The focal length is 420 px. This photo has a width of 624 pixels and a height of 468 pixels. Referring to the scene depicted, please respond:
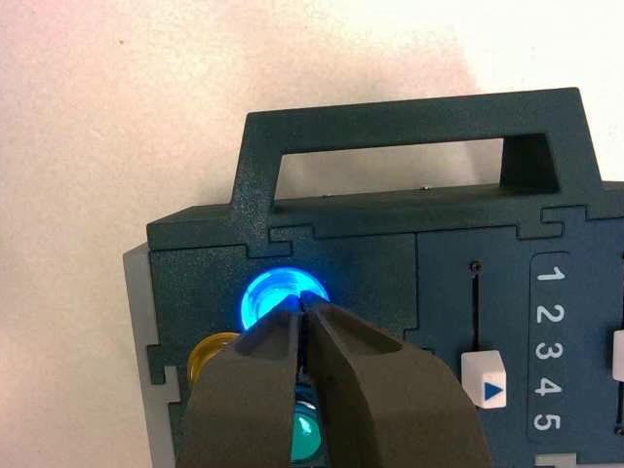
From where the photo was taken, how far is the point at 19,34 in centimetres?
21.3

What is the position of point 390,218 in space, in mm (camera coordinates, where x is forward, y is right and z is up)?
(154, 28, 5)

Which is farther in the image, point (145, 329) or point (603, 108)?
point (603, 108)

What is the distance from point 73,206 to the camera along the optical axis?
0.23m

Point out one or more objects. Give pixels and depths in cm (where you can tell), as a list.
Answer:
- yellow button [207, 354]
- handle [413, 128]: 15.0 cm
- teal-green button [304, 435]: 15.5 cm
- blue button [270, 288]: 15.1 cm

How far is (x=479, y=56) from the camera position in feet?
0.76

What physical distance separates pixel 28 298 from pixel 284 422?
0.24 m

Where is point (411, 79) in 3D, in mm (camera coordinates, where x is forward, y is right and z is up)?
(231, 54, 84)

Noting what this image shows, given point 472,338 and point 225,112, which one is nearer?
point 472,338

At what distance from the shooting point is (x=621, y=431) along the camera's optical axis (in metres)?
0.17

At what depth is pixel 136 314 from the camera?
0.15m

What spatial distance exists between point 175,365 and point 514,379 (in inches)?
5.17

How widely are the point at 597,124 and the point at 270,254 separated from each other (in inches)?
8.05

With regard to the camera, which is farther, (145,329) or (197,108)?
(197,108)

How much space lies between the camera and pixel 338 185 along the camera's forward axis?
239 millimetres

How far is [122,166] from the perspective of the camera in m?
0.23

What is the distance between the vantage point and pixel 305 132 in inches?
5.81

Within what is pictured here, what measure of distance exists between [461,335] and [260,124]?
0.358 feet
